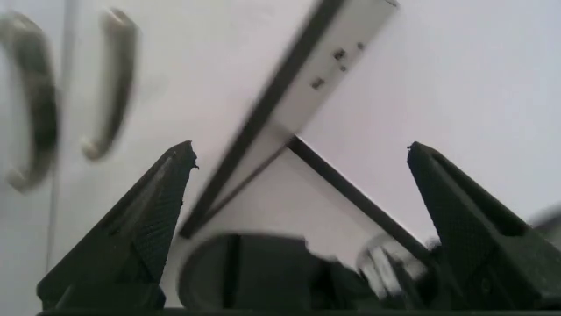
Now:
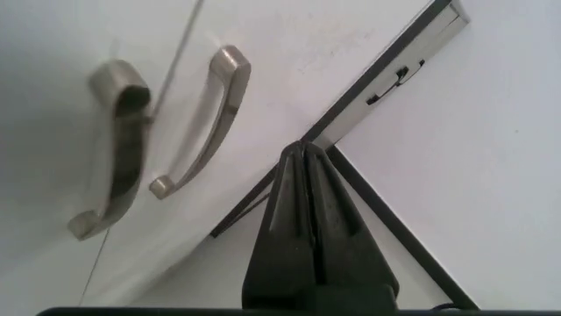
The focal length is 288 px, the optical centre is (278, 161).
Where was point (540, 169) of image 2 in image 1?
[476, 128]
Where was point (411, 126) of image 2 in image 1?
[362, 107]
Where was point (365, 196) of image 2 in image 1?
[331, 179]
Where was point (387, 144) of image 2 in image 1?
[343, 127]
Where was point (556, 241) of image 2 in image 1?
[498, 190]
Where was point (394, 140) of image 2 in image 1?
[348, 122]
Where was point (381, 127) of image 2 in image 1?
[335, 112]
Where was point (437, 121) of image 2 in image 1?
[384, 98]
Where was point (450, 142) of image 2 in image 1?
[398, 116]
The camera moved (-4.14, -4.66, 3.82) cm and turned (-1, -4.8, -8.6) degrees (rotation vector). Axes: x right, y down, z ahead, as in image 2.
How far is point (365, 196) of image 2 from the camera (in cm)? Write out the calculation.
Same point in image 1: (331, 179)
Lens distortion: small
With the camera's turn undone = (331, 179) rotated by (1, 4.8, 8.6) degrees = (353, 184)
Shift in x = 353 - 365 = -12 px
Pixels from centre = 353 - 278 = 75 px
Depth = (focal length * move right - pixels from centre * move ahead) / shift = (288 * (-4.14) - 75 * 3.82) / (-12) = (-1192.32 - 286.5) / (-12) = -1478.82 / (-12) = 123.2 cm
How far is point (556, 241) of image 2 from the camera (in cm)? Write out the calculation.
Same point in image 1: (498, 190)
Lens distortion: small
With the camera's turn undone = (498, 190) rotated by (1, 4.8, 8.6) degrees = (531, 223)
Shift in x = 531 - 556 = -25 px
Pixels from centre = 531 - 278 = 253 px
Depth = (focal length * move right - pixels from centre * move ahead) / shift = (288 * (-4.14) - 253 * 3.82) / (-25) = (-1192.32 - 966.46) / (-25) = -2158.78 / (-25) = 86.4 cm
